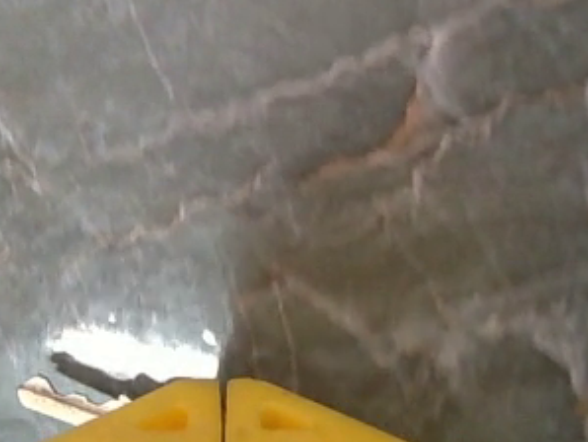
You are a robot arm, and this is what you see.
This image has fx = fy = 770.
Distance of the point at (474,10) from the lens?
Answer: I'd estimate 0.073 metres.
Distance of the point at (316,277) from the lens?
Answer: I'd estimate 0.089 metres.
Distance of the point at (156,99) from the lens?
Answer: I'd estimate 0.086 metres.
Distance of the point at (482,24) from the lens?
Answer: I'd estimate 0.074 metres.
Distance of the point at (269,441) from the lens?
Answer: I'd estimate 0.078 metres.
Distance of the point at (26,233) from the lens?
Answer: I'd estimate 0.099 metres.
